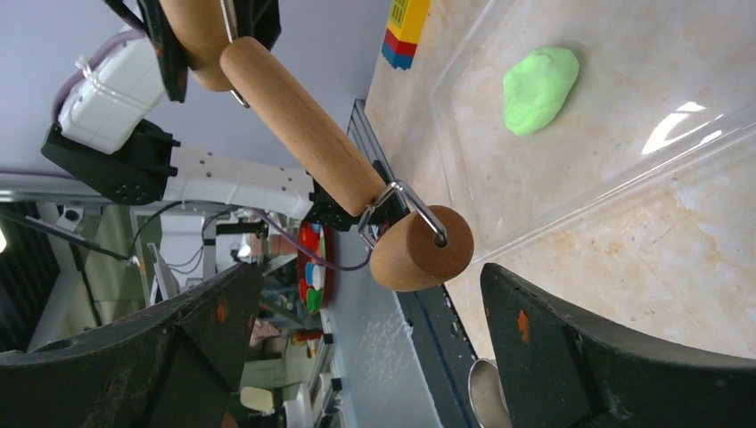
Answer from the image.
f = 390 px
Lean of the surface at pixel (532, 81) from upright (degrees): 85
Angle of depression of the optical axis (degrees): 21
